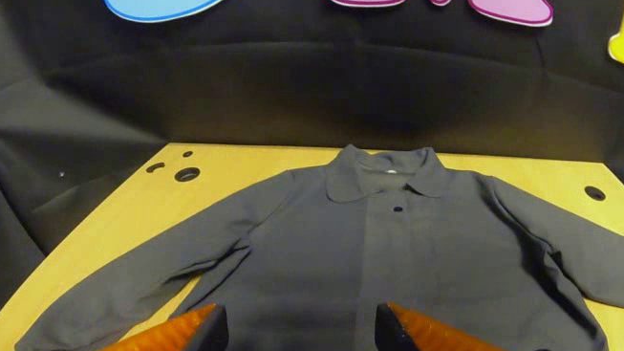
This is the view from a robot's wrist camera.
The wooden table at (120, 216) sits 464 mm from the camera.
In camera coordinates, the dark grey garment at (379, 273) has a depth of 341 mm.
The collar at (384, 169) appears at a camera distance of 539 mm.
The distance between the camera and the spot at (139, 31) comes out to 436 mm.
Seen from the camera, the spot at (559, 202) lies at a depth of 427 mm.
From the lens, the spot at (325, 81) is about 488 mm away.
